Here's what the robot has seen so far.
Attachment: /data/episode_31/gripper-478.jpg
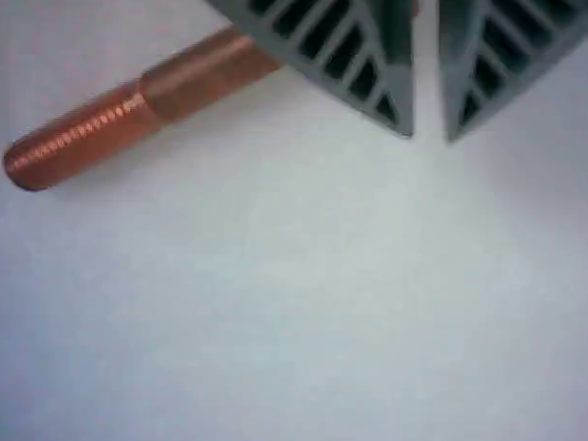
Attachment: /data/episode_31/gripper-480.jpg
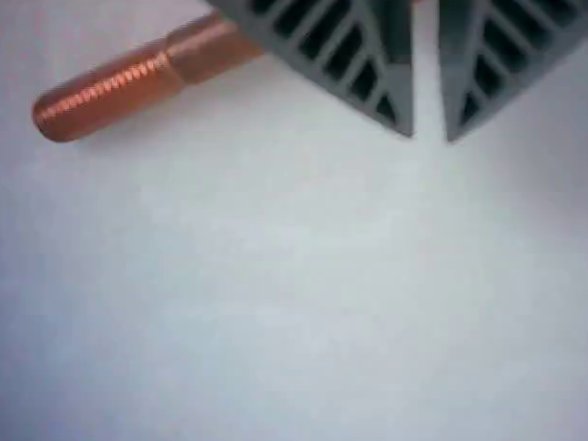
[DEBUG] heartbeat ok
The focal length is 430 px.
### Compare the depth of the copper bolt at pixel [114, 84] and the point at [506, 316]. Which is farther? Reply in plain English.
That would be the point at [506, 316].

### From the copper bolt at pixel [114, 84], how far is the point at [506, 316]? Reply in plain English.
Just about 0.172 m.

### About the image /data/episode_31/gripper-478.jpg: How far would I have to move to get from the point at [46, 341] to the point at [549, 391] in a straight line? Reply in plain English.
About 0.184 m.

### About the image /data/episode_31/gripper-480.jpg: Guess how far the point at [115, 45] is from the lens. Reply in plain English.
Estimated at 0.172 m.

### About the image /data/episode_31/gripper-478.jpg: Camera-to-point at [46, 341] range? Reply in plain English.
The depth is 0.150 m.

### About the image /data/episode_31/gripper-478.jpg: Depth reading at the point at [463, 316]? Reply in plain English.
Looks like 0.168 m.

